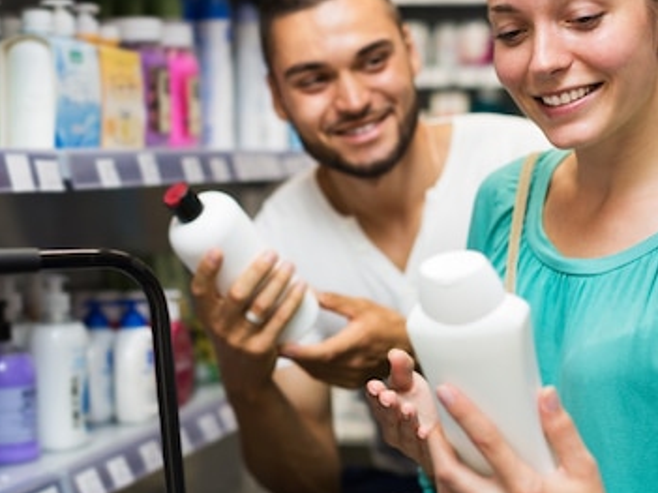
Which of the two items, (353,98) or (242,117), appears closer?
(353,98)

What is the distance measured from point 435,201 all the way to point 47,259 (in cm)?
137

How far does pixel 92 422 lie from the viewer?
2270mm

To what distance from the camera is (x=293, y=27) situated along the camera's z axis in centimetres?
219

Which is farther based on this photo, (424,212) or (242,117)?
(242,117)

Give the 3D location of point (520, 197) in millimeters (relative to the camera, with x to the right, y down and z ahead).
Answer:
(241, -61, 1464)

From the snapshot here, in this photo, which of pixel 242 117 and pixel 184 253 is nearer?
pixel 184 253

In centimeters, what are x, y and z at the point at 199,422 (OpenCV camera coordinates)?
(-27, 37, 244)

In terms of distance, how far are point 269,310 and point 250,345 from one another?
3.1 inches

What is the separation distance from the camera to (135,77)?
233 centimetres

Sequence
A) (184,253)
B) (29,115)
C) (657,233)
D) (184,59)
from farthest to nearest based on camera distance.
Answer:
(184,59)
(29,115)
(184,253)
(657,233)

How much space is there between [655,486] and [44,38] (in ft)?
4.35

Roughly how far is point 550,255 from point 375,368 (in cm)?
64

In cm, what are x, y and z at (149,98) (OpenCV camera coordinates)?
(-38, -31, 246)

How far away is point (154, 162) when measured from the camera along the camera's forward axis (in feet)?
7.25

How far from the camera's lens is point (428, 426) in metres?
1.01

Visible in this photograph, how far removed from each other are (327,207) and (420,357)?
142 cm

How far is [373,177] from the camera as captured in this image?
7.14 feet

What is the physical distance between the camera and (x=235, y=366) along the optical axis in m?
1.92

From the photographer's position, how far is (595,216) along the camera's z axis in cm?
134

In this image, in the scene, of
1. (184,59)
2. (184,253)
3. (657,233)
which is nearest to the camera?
(657,233)

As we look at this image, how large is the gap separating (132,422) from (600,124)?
135 cm

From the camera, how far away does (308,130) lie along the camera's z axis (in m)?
2.19
